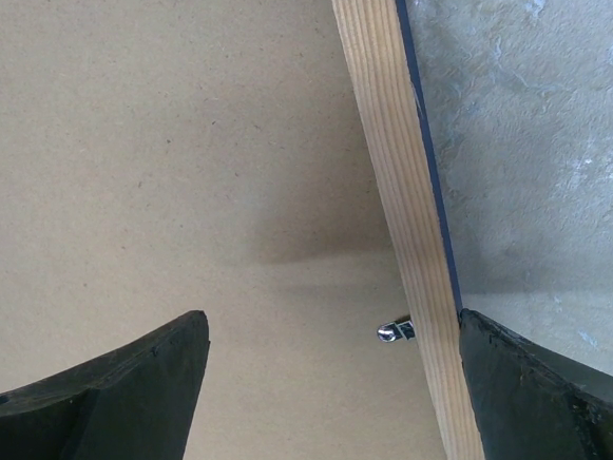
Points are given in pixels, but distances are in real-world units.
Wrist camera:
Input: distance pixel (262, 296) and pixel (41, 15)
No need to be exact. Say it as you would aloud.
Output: One hundred twenty-four millimetres
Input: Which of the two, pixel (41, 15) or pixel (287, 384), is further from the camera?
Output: Pixel (287, 384)
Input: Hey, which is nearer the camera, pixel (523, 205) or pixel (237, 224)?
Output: Pixel (523, 205)
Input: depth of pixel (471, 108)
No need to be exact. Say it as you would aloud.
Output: One hundred thirty millimetres
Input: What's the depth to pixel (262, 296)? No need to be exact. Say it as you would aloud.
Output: One hundred eighty-eight millimetres
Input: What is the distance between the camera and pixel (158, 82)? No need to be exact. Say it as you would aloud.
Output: One hundred fifty-six millimetres
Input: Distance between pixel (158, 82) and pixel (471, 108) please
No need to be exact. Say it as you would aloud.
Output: One hundred one millimetres
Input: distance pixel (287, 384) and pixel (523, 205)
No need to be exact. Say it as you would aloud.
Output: One hundred thirty millimetres
